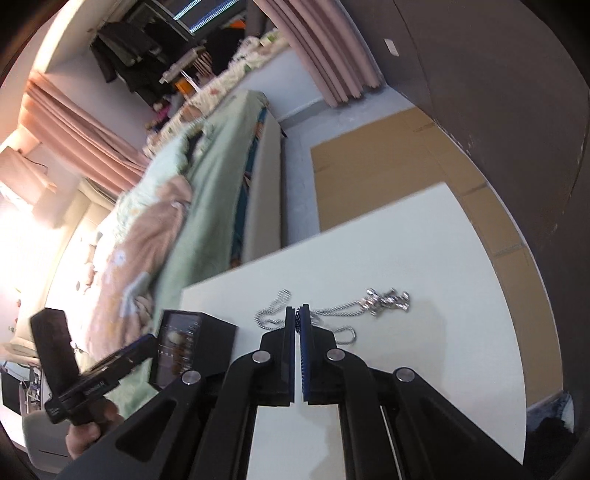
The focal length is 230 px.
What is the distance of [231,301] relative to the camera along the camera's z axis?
30.2cm

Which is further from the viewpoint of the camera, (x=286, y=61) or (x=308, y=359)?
(x=286, y=61)

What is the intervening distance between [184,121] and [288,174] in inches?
40.21

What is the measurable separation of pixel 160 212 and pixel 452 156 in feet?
3.46

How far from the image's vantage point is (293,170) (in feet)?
3.99

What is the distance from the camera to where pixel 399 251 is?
0.666 ft

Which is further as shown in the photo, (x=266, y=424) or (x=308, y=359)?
(x=266, y=424)

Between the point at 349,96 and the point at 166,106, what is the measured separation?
6.494ft

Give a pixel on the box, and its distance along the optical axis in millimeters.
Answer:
(195, 348), 211 millimeters

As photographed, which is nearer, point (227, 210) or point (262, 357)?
point (262, 357)

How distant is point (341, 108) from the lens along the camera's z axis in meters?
1.32

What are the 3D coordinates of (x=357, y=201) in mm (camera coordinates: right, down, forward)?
(247, -207, 861)

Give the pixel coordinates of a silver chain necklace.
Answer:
(342, 307)

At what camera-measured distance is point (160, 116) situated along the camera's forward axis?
1.77 meters

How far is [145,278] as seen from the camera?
0.45m

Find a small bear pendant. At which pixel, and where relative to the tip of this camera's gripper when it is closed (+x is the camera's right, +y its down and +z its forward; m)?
(387, 301), offset (0.081, 0.007, 0.058)

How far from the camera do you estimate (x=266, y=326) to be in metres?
0.25

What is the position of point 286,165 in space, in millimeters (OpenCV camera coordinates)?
(-51, -524, 1286)

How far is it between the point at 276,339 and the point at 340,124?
141.7 centimetres

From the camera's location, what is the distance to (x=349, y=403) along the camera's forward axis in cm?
5.5
